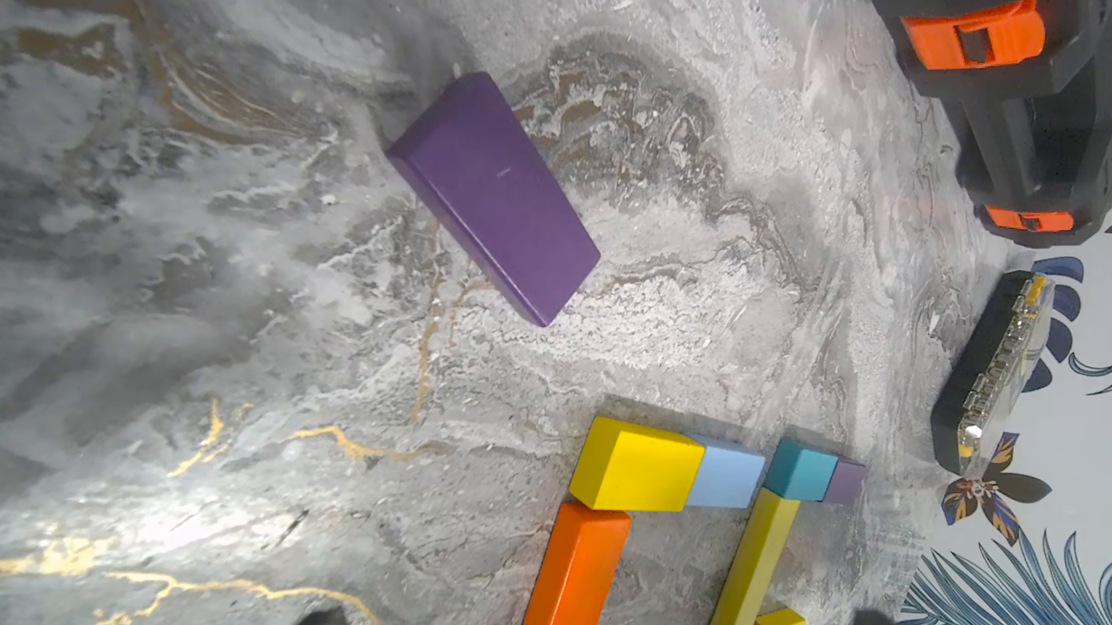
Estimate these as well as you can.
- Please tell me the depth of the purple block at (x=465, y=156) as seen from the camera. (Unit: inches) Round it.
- Approximately 5 in.
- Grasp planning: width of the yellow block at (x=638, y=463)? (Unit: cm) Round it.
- Approximately 3 cm.
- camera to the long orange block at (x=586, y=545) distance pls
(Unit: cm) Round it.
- Approximately 20 cm.
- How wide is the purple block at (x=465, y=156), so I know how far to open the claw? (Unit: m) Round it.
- Approximately 0.03 m.
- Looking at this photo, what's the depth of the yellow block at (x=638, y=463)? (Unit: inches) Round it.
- Approximately 8 in.
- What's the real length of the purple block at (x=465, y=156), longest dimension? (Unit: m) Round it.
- Approximately 0.06 m.
